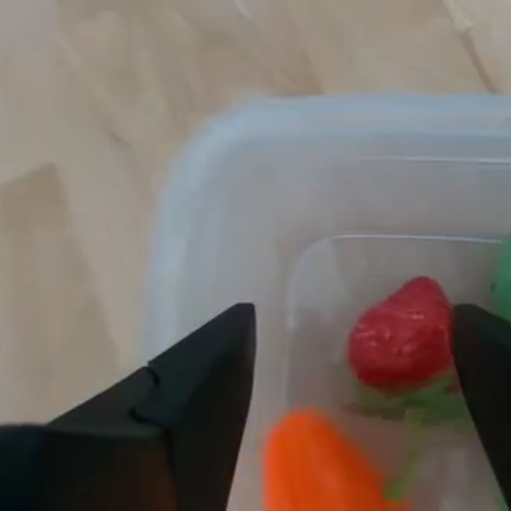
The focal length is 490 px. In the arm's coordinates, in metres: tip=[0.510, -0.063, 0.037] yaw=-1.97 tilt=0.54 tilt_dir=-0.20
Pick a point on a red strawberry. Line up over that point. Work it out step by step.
Red strawberry: at (402, 353)
Where the gripper would land: (360, 330)
Gap right in the image ~ 0.011 m
Gap up in the image ~ -0.005 m
Image right, in the arm's axes = (cos(yaw), sin(yaw)) = (cos(-1.97), sin(-1.97)) = (-0.389, -0.921)
Image up, in the arm's axes = (-sin(yaw), cos(yaw)) = (0.921, -0.389)
Move = gap right * image right + gap up * image up = 0.011 * (-0.389, -0.921) + (-0.005) * (0.921, -0.389) = (-0.009, -0.008) m
Target = tip + move = (0.510, -0.063) + (-0.009, -0.008) = (0.501, -0.071) m
Distance to move = sqrt((-0.009)**2 + (-0.008)**2) = 0.012 m
Already lined up (within 0.02 m)? 0.012 < 0.02, so yes
